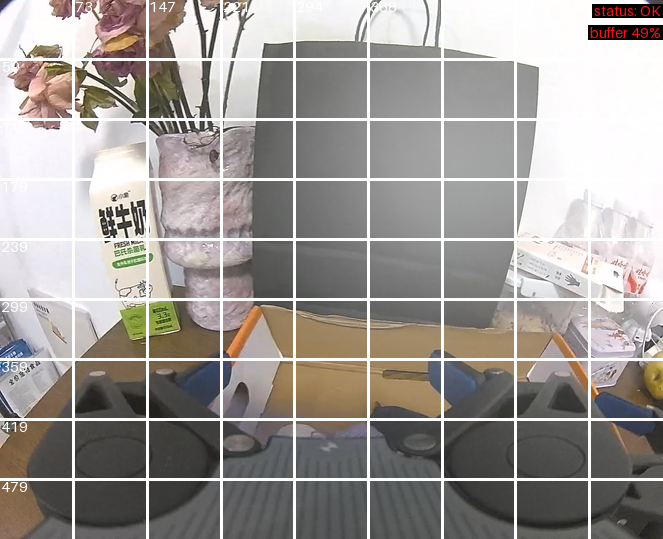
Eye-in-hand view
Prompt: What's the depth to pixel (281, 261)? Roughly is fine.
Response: 313 mm

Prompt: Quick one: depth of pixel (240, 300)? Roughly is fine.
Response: 371 mm

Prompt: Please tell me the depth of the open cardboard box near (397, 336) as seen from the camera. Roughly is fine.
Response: 302 mm

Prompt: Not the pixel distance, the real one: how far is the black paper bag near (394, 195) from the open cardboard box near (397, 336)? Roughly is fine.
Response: 138 mm

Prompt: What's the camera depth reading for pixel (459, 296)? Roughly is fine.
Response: 287 mm

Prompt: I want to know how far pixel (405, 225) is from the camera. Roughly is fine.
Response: 273 mm

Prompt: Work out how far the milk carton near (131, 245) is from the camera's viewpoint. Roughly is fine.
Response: 295 mm

